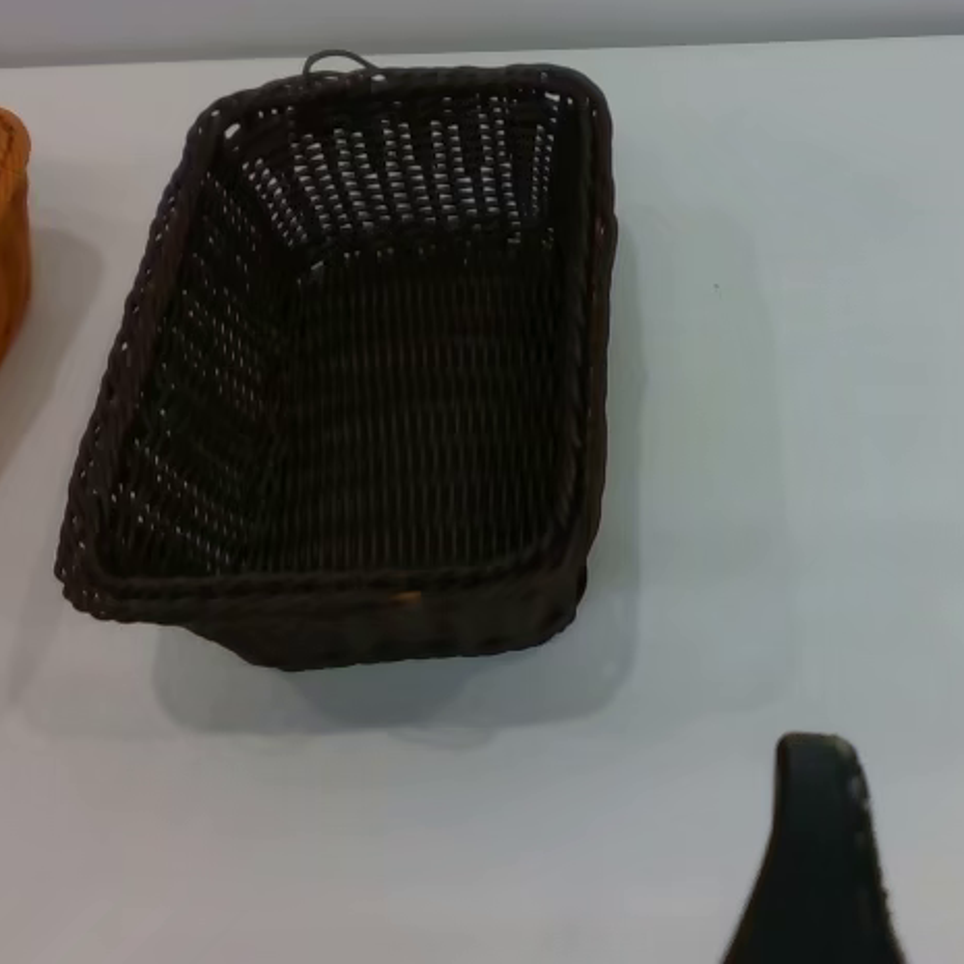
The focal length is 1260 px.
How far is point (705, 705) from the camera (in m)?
0.495
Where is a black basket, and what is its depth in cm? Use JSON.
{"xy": [365, 591], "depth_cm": 42.1}
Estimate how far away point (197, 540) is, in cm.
49.9
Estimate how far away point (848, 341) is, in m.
0.594
